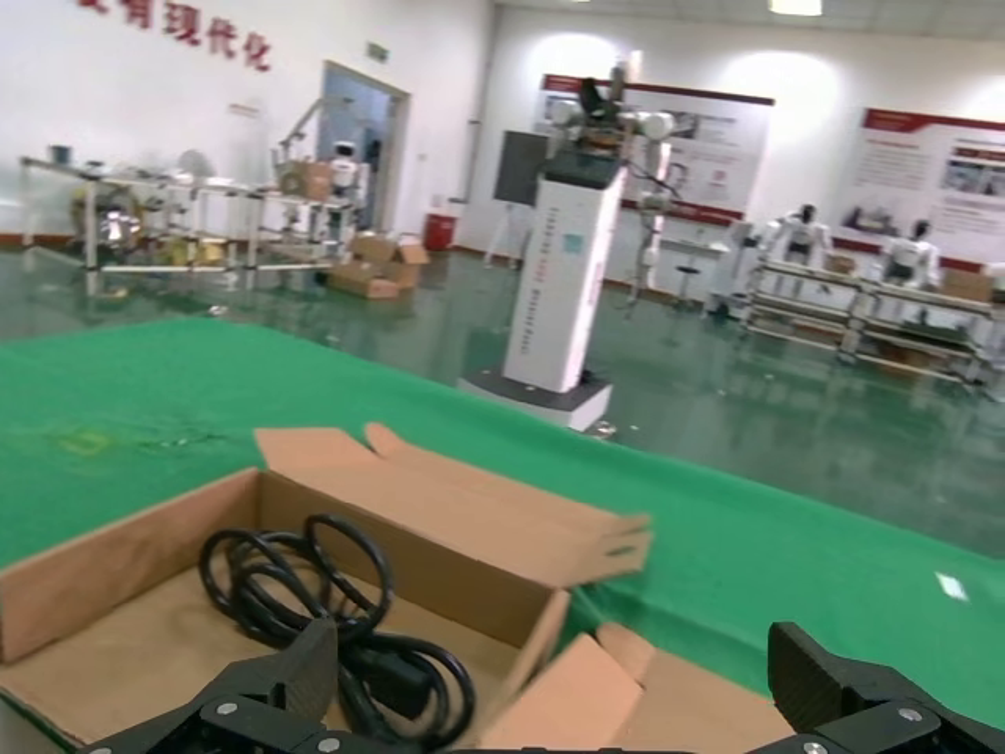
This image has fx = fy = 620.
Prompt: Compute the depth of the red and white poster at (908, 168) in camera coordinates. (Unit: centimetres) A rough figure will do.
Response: The depth is 570cm.

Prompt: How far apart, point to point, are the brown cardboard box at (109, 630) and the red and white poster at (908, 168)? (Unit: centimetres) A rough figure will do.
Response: Close to 701cm.

